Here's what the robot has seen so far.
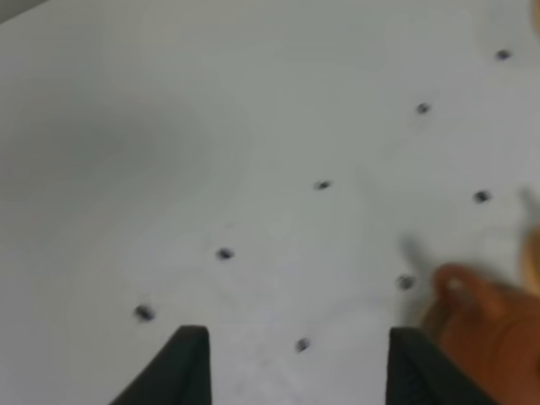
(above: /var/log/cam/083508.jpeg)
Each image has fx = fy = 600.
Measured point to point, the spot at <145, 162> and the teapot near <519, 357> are 22.4cm apart.
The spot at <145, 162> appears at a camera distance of 34.7cm.
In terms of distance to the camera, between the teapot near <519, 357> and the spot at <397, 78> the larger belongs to the spot at <397, 78>.
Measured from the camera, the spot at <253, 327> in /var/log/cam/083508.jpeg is 35.2cm away.
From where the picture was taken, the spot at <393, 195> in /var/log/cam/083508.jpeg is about 38.6cm away.
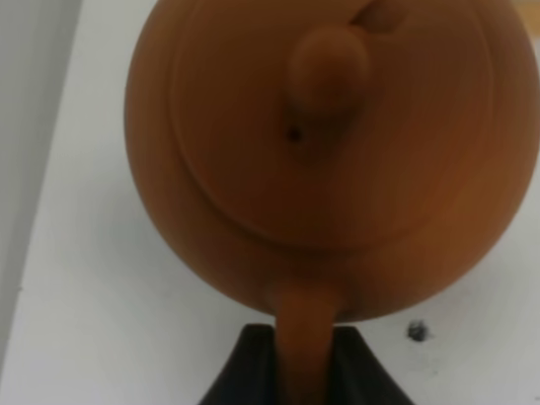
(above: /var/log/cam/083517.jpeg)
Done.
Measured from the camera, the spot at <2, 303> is 28.1cm away.
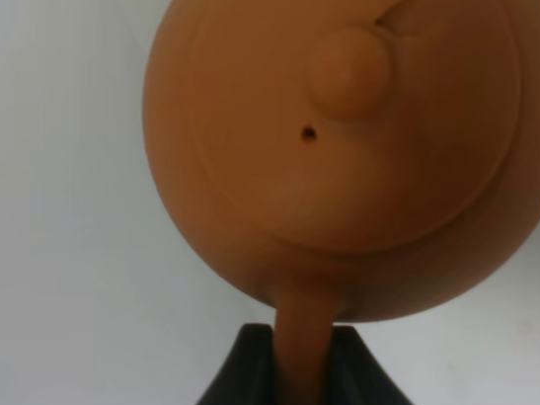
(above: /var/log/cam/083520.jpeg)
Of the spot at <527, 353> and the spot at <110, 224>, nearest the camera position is the spot at <527, 353>.
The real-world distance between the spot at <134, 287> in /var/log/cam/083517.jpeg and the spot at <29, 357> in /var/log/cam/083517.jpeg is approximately 6.1cm.
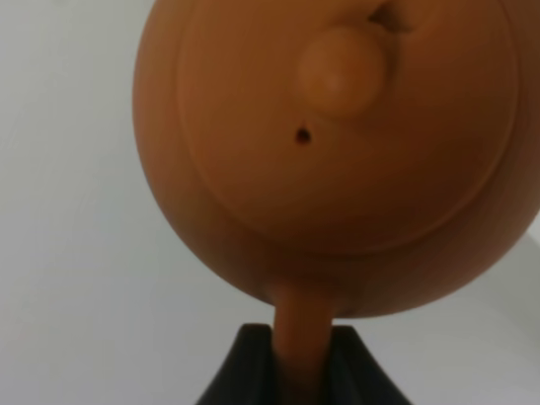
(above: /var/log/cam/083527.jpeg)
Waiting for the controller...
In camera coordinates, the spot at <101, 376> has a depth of 33.7cm.
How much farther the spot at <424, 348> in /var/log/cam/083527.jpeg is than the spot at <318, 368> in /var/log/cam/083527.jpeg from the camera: 20.1cm.
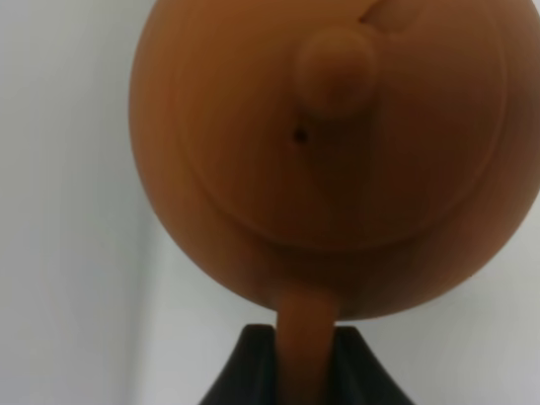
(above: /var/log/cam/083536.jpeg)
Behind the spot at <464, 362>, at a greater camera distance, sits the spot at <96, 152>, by 12.3cm.
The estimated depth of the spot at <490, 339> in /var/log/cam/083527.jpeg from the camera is 29.7cm.
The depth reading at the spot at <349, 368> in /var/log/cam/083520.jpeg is 8.7cm.
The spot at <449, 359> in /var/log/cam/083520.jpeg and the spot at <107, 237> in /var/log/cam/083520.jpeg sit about 19.9cm from each other.
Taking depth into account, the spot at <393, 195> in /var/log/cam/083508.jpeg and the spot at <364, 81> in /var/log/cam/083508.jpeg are 7.9cm apart.
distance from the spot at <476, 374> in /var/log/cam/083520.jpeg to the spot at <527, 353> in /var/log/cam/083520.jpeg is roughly 2.8cm
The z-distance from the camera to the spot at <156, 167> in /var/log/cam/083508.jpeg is 34.8cm.
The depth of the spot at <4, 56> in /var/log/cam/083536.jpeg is 40.3cm.
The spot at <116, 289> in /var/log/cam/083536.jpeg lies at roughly 38.4cm from the camera.
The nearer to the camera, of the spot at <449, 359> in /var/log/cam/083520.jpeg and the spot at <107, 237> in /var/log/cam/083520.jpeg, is the spot at <449, 359> in /var/log/cam/083520.jpeg.
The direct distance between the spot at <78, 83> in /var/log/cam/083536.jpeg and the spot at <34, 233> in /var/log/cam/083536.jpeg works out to 10.5cm.
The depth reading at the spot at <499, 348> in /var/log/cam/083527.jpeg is 29.6cm.
